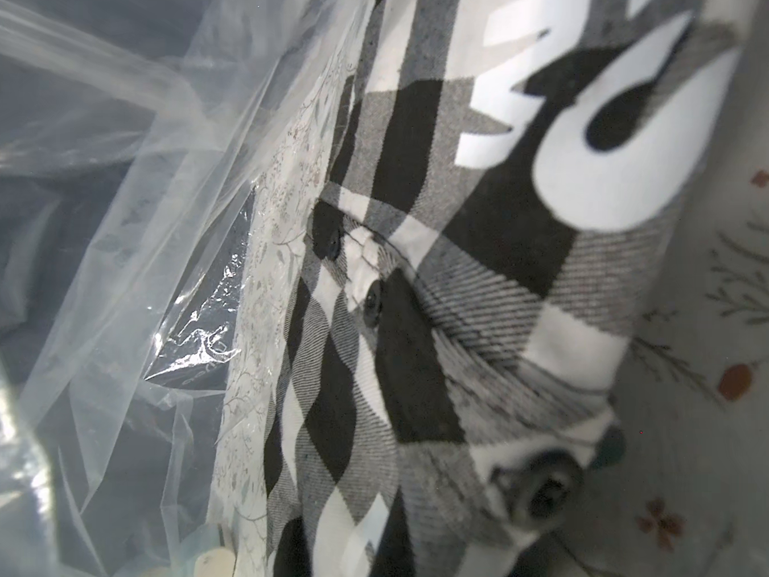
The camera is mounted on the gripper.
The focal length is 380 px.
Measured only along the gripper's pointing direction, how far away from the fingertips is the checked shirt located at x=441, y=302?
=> 0.7 inches.
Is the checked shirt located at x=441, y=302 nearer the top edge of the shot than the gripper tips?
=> Yes.
